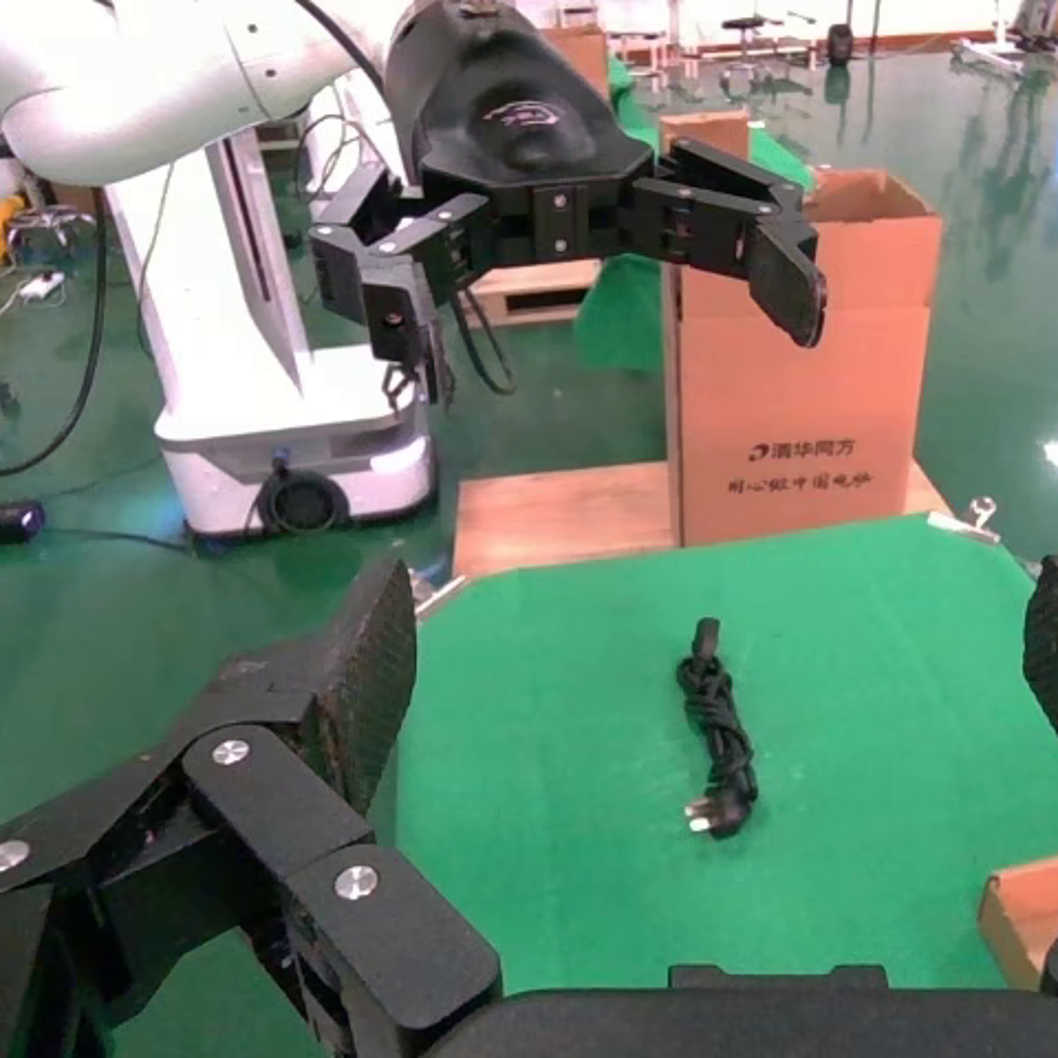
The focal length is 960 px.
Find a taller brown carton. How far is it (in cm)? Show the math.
Position in the image: (799, 417)
Edge pixels: (673, 361), (924, 351)
Size in the image = √((924 - 673)² + (361 - 351)²) = 251 px
True size ≈ 37.7 cm
Depth = focal length · true size / size in the image = 960 · 37.7 / 251 = 144.2 cm
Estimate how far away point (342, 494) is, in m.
2.107
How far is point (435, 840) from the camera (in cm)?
68.0
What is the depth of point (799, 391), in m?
1.468
